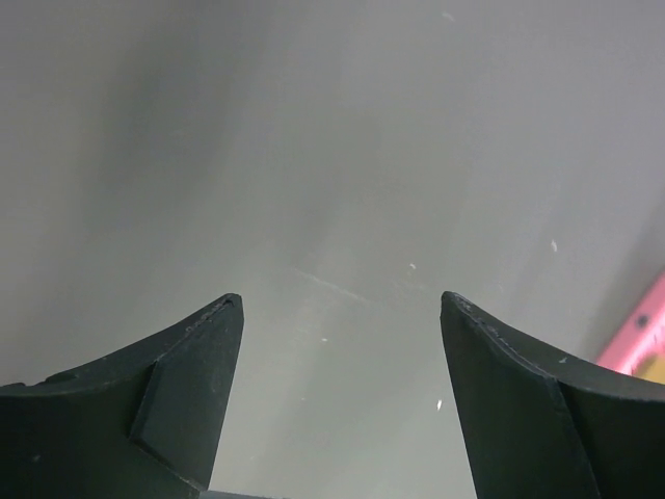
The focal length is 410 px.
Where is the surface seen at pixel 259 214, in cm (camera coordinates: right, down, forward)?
(-5.4, -2.4, 27.9)

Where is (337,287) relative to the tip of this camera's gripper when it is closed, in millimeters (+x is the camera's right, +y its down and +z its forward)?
(-1, 9, 164)

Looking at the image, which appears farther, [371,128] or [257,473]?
[257,473]

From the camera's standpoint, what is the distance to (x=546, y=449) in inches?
2.84

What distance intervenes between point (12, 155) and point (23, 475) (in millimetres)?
235

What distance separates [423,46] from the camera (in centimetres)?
29.5

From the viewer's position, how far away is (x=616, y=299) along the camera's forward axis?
43.8 cm

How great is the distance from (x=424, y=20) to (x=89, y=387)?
0.311 m

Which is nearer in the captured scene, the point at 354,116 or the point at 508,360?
the point at 508,360

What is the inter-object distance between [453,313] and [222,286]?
191 millimetres

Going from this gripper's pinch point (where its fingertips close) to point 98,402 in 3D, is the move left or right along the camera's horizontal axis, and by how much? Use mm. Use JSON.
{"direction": "left", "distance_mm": 38}

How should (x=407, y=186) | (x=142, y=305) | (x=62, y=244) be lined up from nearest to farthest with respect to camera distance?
1. (x=62, y=244)
2. (x=142, y=305)
3. (x=407, y=186)

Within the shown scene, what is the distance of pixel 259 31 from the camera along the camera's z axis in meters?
0.254

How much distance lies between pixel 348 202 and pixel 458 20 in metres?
0.159

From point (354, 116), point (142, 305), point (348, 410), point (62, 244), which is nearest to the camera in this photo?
point (62, 244)

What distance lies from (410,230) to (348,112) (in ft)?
0.339

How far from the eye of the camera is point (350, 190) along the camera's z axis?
11.79 inches

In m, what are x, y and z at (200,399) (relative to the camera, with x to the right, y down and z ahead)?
(-0.036, 0.039, 0.106)

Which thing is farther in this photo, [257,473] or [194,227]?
[257,473]

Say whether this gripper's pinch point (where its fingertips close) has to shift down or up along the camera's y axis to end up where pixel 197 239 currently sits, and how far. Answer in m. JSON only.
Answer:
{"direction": "up", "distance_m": 0.026}

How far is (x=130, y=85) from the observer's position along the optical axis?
23.6 centimetres

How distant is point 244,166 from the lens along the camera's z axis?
0.269 meters

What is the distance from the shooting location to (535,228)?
0.373m

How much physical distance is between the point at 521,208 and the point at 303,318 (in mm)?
216

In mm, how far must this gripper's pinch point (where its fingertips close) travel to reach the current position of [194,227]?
155

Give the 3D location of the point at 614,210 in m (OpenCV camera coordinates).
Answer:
(0.279, -0.040, 0.406)

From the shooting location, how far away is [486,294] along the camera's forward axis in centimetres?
36.9
